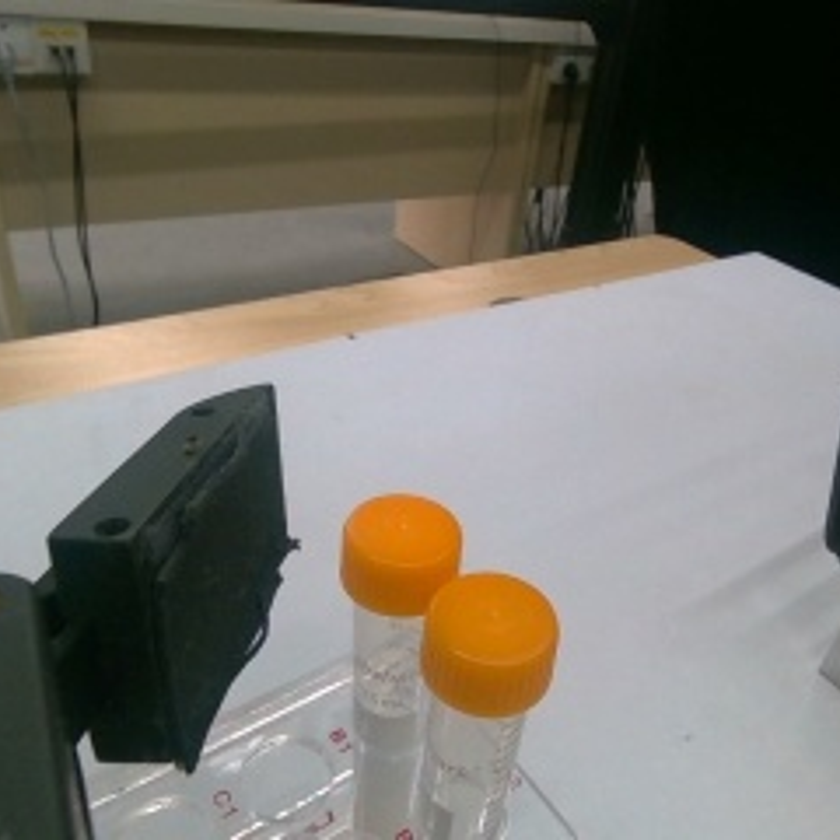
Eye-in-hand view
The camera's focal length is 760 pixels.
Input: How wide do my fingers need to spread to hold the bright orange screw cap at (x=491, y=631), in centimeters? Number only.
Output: 1.9
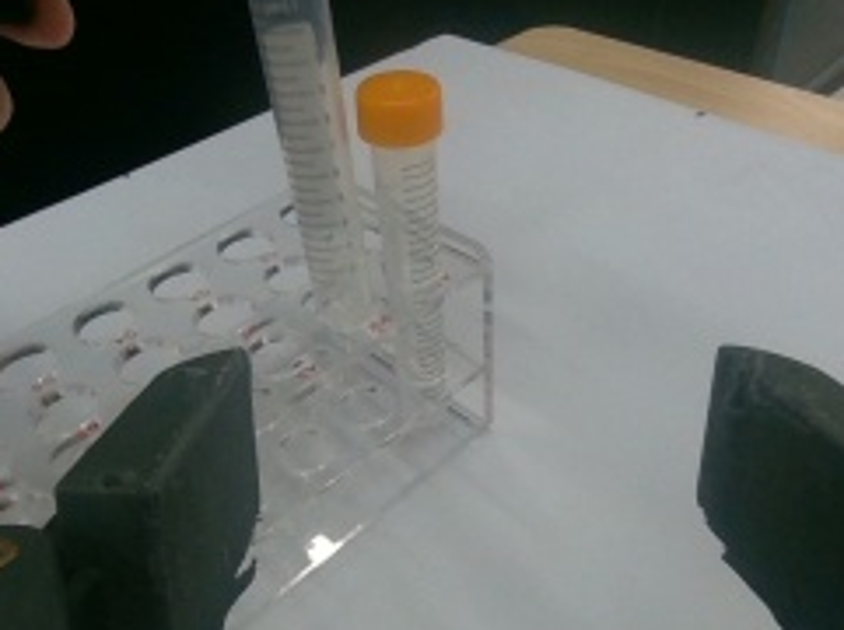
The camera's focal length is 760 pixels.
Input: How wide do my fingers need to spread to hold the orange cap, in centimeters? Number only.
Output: 2.0
